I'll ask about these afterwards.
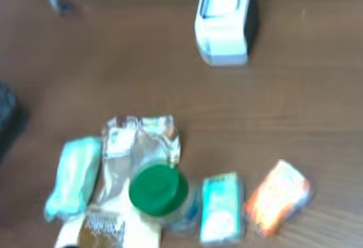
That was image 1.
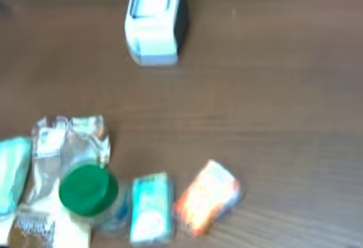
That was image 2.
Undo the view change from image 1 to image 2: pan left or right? Left
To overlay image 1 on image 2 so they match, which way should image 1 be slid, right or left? Left
